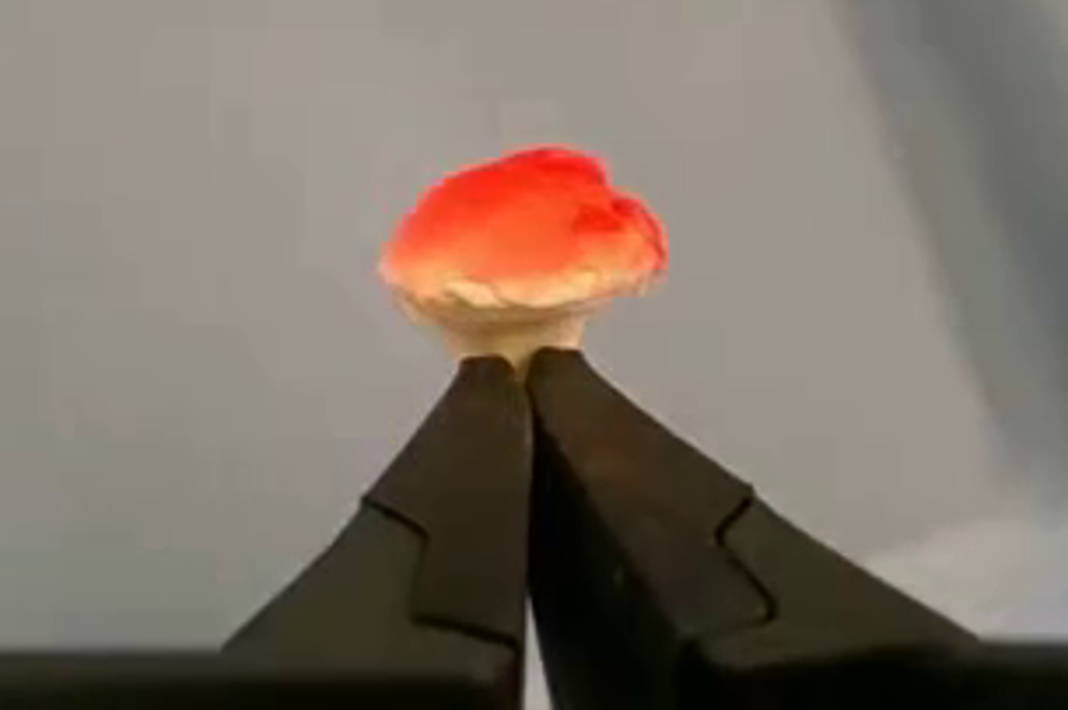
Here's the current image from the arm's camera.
Query: Please report the distance between the lens and the red-topped white mushroom.
(1) 102 mm
(2) 412 mm
(3) 205 mm
Result: 1
Query: the red-topped white mushroom how wide
(Unit: mm) A rough figure will do.
Result: 22 mm
